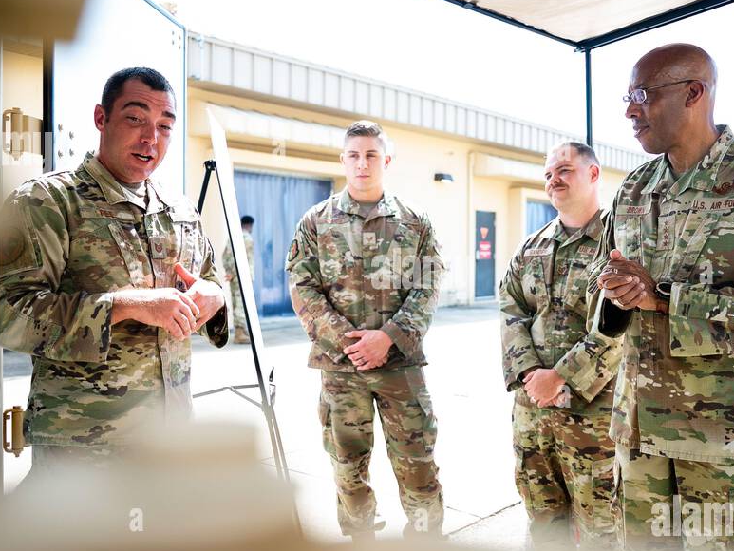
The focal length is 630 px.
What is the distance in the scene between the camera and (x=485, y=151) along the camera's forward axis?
52.8ft

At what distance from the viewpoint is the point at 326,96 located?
12.0 meters

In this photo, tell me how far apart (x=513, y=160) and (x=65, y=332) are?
51.9ft

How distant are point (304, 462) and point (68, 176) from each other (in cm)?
271

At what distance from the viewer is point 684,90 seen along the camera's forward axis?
1.83m

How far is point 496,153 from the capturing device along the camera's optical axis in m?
16.6

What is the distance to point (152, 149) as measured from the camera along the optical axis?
197 centimetres

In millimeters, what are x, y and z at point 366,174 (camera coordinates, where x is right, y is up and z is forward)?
(6, 444, 2846)

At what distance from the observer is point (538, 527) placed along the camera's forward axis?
2440 millimetres

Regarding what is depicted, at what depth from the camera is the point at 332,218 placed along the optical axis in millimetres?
2925

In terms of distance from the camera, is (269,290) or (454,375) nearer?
(454,375)

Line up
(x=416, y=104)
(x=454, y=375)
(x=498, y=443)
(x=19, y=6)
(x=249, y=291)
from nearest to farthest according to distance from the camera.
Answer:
(x=19, y=6), (x=249, y=291), (x=498, y=443), (x=454, y=375), (x=416, y=104)

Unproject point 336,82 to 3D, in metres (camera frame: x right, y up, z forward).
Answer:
(-0.52, 3.61, 12.19)

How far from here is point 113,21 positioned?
2.36 meters

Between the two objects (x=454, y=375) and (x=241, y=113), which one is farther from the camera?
(x=241, y=113)

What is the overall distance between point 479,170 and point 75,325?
48.4ft

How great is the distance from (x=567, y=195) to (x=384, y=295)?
0.91m

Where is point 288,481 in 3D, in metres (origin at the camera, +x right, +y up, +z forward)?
(-0.35, -0.94, 2.84)

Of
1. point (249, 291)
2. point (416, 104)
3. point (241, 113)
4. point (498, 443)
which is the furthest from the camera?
point (416, 104)

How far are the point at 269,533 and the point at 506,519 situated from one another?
1212 millimetres

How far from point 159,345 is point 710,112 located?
1.82m

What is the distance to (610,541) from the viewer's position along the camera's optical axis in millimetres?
2253

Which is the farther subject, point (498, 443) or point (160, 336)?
point (498, 443)
